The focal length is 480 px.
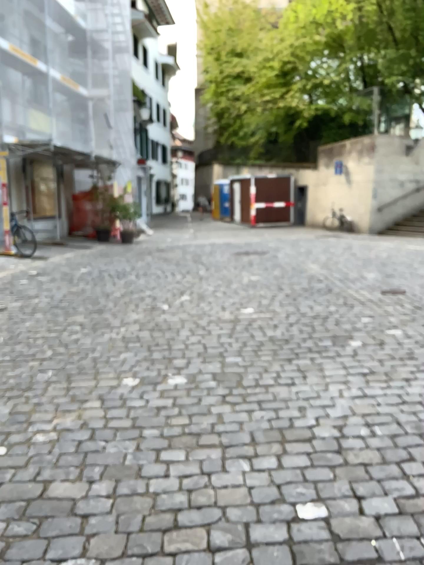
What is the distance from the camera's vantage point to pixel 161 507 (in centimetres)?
208

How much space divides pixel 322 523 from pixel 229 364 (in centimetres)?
187

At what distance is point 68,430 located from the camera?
2.81 m

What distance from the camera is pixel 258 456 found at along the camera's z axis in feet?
8.00

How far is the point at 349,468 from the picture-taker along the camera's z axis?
2309 mm

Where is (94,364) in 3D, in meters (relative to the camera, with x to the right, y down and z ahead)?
(-0.96, 0.68, 3.86)

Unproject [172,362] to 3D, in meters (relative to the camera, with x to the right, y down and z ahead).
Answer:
(-0.33, 0.66, 3.84)

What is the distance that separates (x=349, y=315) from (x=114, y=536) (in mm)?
3496

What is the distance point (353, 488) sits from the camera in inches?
85.0

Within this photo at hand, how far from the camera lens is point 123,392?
328 cm

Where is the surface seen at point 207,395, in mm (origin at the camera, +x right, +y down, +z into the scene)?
(-36, 769, 3197)

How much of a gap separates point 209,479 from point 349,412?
1.03 m

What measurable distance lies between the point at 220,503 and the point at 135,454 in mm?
613

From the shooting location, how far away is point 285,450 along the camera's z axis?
2.48 metres

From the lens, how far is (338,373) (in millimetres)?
3459

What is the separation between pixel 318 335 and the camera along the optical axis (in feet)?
14.2

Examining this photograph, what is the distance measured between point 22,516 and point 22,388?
1495mm
